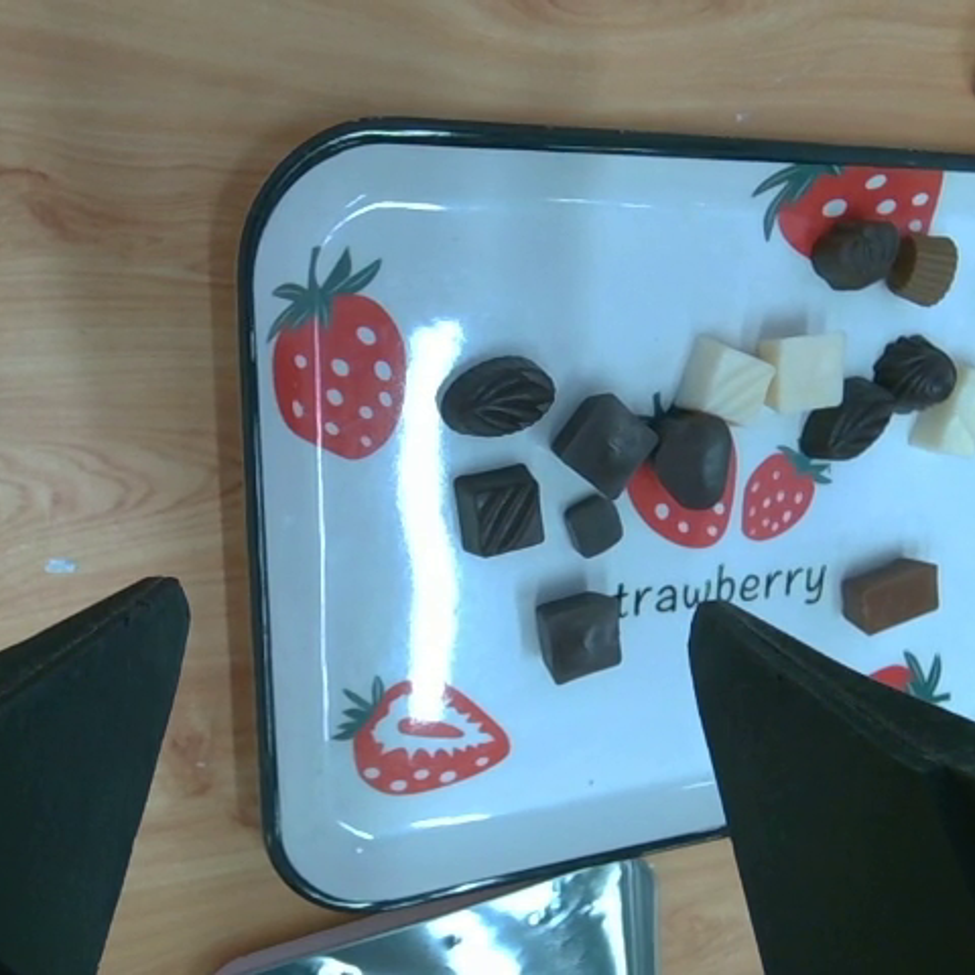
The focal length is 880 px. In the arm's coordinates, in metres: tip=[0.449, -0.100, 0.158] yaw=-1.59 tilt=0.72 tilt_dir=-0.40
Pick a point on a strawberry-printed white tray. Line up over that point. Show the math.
Strawberry-printed white tray: at (474, 242)
Spot straight below the gripper: (305, 465)
Gap right in the image ~ 0.053 m
Gap up in the image ~ 0.069 m
Image right, in the arm's axes = (cos(yaw), sin(yaw)) = (cos(-1.59), sin(-1.59)) = (-0.019, -1.000)
Image up, in the arm's axes = (-sin(yaw), cos(yaw)) = (1.000, -0.019)
Move = gap right * image right + gap up * image up = 0.053 * (-0.019, -1.000) + 0.069 * (1.000, -0.019) = (0.068, -0.054) m
Target = tip + move = (0.449, -0.100) + (0.068, -0.054) = (0.517, -0.154) m
Distance to move = sqrt(0.068**2 + (-0.054)**2) = 0.087 m
Lined up before the move (within 0.02 m)? 0.087 >= 0.02, so no
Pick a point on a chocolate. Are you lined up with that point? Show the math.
Chocolate: at (496, 397)
Spot straight below the gripper: (305, 465)
Gap right in the image ~ 0.060 m
Gap up in the image ~ 0.021 m
Image right, in the arm's axes = (cos(yaw), sin(yaw)) = (cos(-1.59), sin(-1.59)) = (-0.019, -1.000)
Image up, in the arm's axes = (-sin(yaw), cos(yaw)) = (1.000, -0.019)
Move = gap right * image right + gap up * image up = 0.060 * (-0.019, -1.000) + 0.021 * (1.000, -0.019) = (0.020, -0.060) m
Target = tip + move = (0.449, -0.100) + (0.020, -0.060) = (0.469, -0.160) m
Distance to move = sqrt(0.020**2 + (-0.060)**2) = 0.063 m
Lined up (within 0.02 m)? 0.063 >= 0.02, so no
